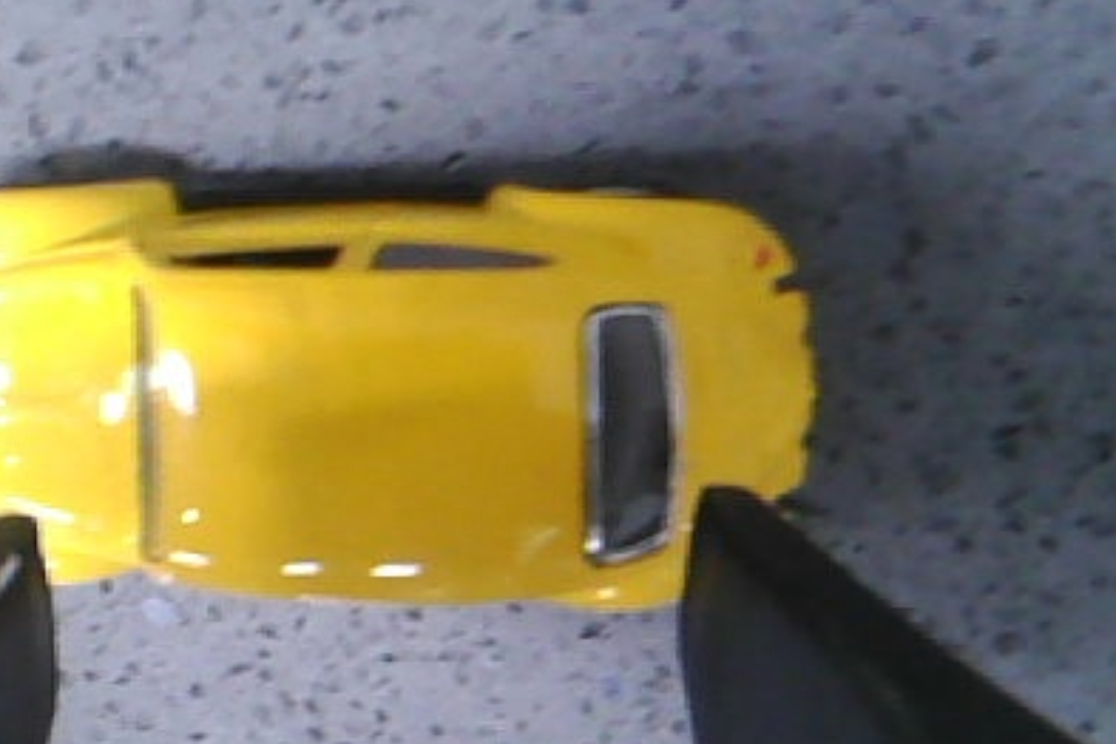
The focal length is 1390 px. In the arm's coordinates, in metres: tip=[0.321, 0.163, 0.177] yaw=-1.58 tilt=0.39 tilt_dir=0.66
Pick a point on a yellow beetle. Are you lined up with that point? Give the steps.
Yellow beetle: at (404, 401)
Where the gripper would land: (449, 538)
Offset right in the picture: about -0.004 m
Offset up in the picture: about 0.013 m
Picture right, in the arm's axes = (cos(yaw), sin(yaw)) = (cos(-1.58), sin(-1.58)) = (-0.009, -1.000)
Picture up, in the arm's axes = (-sin(yaw), cos(yaw)) = (1.000, -0.009)
Move = offset right * picture right + offset up * picture up = -0.004 * (-0.009, -1.000) + 0.013 * (1.000, -0.009) = (0.013, 0.004) m
Goal = tip + move = (0.321, 0.163) + (0.013, 0.004) = (0.334, 0.167) m
Distance to move = sqrt(0.013^2 + 0.004^2) = 0.014 m
Lined up (within 0.02 m)? 0.014 < 0.02, so yes
